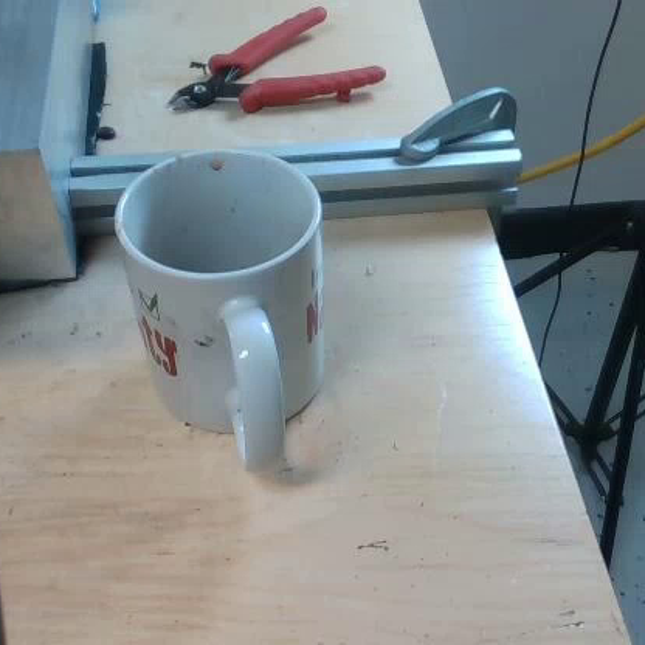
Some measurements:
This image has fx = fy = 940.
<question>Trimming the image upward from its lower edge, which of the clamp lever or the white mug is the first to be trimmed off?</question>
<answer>The white mug</answer>
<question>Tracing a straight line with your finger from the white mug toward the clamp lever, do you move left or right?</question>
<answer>Right</answer>
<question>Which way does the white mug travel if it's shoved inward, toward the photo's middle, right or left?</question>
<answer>Right</answer>
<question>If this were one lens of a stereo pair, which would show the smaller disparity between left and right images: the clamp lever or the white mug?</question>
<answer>The clamp lever</answer>
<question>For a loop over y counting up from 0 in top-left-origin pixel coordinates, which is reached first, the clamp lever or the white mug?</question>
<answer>The clamp lever</answer>
